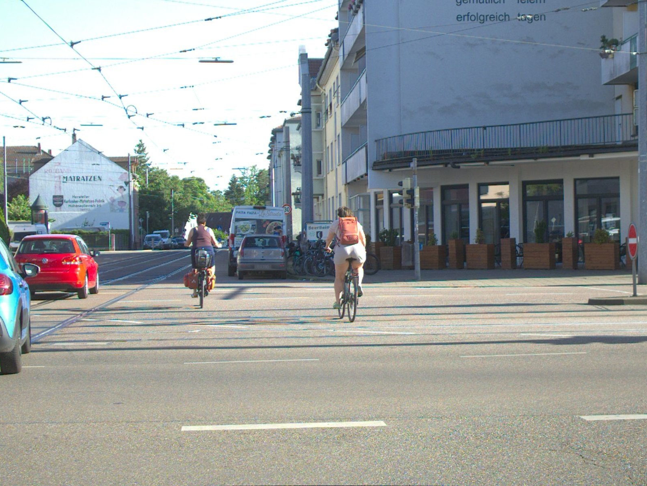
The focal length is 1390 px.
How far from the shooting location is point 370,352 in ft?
52.3

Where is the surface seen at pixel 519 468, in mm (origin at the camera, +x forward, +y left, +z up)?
(8477, -1200, -1370)

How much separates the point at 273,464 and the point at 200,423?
6.07 ft

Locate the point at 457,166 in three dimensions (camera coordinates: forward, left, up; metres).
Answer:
(50.25, -4.88, 2.77)

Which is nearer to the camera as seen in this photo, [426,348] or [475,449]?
[475,449]

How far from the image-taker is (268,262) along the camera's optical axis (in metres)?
44.0

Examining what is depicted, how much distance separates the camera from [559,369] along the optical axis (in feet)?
45.9

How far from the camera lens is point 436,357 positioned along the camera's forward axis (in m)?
15.4

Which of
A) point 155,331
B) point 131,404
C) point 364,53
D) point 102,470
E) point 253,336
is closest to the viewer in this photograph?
point 102,470

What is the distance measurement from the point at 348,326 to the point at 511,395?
321 inches

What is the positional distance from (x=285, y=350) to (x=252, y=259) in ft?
92.1

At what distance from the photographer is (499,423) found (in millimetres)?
10407

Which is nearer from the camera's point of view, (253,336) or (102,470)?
(102,470)

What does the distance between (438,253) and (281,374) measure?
113 ft

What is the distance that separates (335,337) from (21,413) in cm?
755

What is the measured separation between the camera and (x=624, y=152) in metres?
42.9

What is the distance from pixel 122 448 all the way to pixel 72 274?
21407mm

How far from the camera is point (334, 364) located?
14779mm

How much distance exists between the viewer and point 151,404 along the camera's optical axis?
38.5ft

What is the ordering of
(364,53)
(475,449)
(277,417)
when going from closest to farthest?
(475,449), (277,417), (364,53)

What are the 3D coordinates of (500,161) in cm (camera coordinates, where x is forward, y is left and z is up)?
(4577, -587, 267)

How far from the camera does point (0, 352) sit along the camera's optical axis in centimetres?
1335

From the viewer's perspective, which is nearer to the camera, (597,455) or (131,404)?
(597,455)
